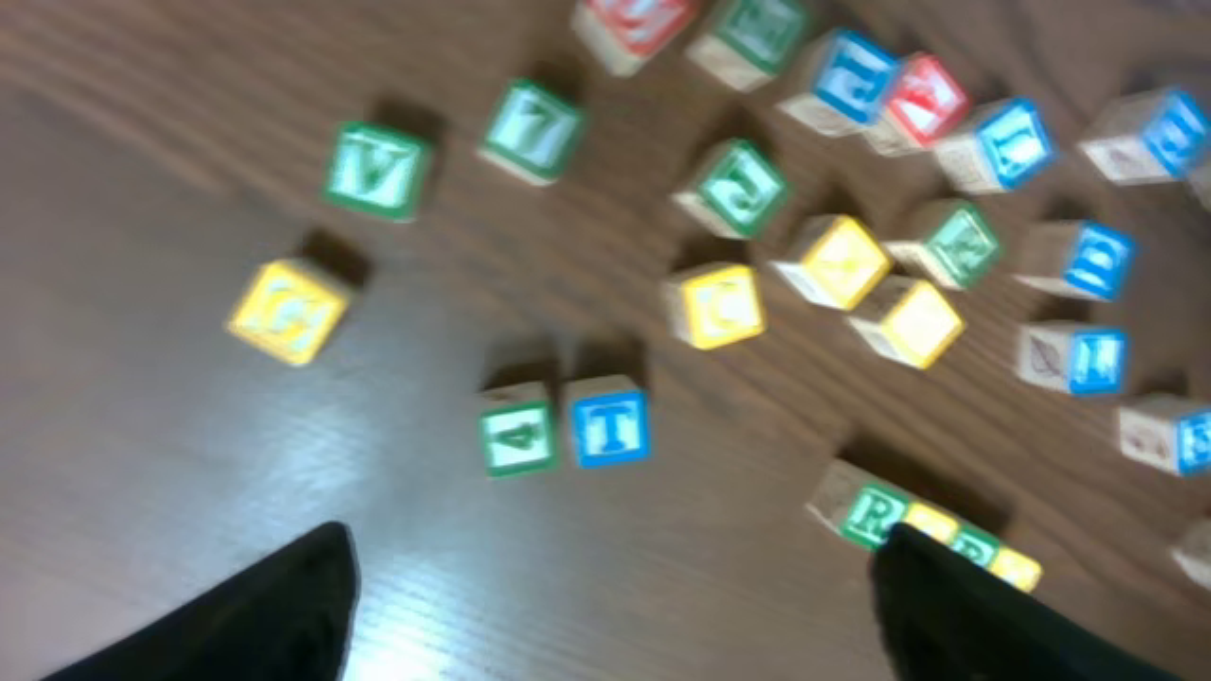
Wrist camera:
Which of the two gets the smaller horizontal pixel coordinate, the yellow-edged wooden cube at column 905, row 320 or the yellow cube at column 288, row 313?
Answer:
The yellow cube
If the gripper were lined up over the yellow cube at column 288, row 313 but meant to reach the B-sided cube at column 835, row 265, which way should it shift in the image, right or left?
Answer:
Right
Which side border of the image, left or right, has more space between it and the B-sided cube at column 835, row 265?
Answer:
Left
